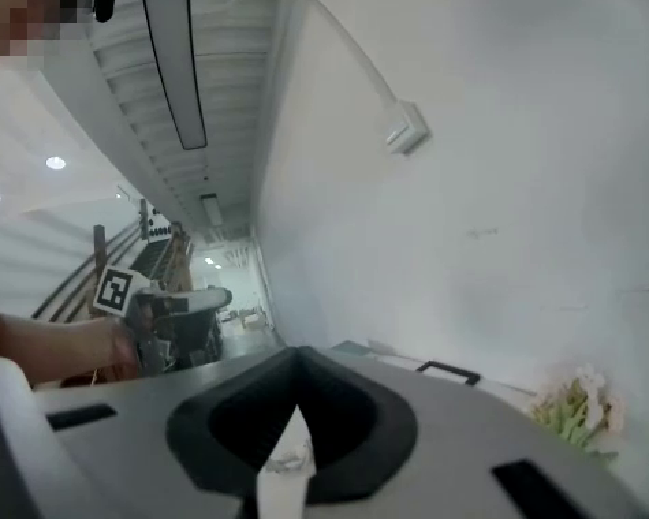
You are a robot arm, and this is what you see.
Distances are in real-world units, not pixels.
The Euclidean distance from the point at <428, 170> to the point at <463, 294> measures 0.278 m.
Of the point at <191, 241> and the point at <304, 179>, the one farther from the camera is the point at <191, 241>.
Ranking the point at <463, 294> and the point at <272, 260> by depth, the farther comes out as the point at <272, 260>.
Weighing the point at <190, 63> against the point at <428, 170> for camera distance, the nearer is the point at <428, 170>.
